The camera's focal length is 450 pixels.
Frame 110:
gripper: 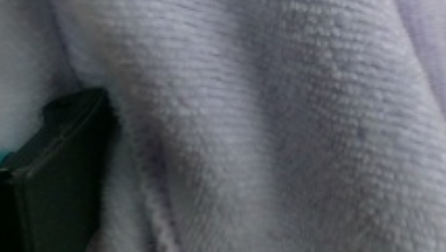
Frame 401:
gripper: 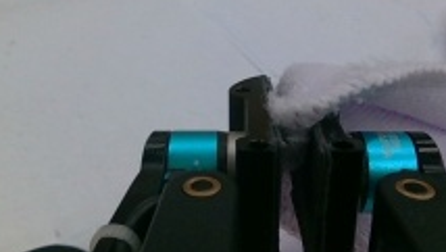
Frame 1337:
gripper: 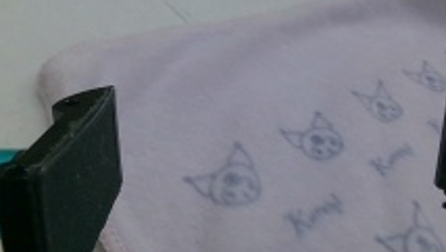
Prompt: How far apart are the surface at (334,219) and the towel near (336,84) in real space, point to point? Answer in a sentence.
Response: The vector from the surface at (334,219) to the towel near (336,84) has a length of 8.9 centimeters.

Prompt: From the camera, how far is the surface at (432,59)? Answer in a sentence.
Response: The z-distance from the camera to the surface at (432,59) is 29.0 centimeters.

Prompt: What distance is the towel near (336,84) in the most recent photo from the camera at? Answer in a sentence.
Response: Looking through the camera, the towel near (336,84) in the most recent photo is about 24.6 centimeters away.

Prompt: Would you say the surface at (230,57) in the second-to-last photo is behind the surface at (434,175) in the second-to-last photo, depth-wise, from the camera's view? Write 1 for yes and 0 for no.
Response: 1

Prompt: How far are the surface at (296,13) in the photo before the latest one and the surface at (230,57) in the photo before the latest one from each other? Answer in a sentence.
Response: The distance of the surface at (296,13) in the photo before the latest one from the surface at (230,57) in the photo before the latest one is about 6.3 centimeters.

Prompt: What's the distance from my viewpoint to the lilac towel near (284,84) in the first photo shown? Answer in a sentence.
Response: The distance from the camera to the lilac towel near (284,84) in the first photo shown is 7.3 centimeters.

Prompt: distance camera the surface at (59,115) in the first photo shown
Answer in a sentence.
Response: The camera is separated from the surface at (59,115) in the first photo shown by 8.4 centimeters.

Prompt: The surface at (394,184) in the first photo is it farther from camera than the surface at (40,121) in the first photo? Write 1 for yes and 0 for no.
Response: 0

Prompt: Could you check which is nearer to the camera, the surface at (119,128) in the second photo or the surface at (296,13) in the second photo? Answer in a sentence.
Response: Looking at the surface at (119,128) in the second photo and the surface at (296,13) in the second photo, the camera sits closer to the surface at (119,128) in the second photo.

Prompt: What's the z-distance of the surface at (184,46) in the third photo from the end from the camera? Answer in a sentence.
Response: The surface at (184,46) in the third photo from the end appears at a camera distance of 7.2 centimeters.

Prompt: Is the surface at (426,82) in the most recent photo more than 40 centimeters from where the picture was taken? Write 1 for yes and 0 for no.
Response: 0

